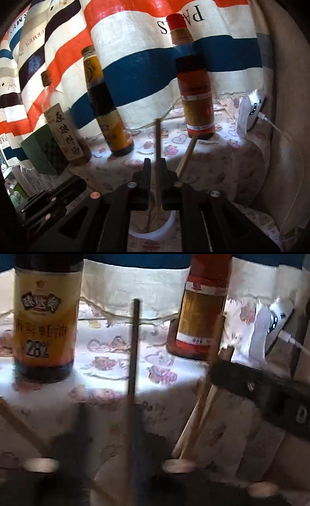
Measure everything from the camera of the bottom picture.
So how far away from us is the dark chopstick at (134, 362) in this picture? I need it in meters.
0.244 meters
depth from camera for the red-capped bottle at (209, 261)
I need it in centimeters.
28.9 centimeters
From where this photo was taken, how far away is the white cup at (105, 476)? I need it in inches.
9.0 inches
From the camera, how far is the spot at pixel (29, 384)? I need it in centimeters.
23.1 centimeters
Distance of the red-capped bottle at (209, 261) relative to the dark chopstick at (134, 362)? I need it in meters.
0.146 meters
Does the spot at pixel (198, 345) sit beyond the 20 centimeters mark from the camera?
yes
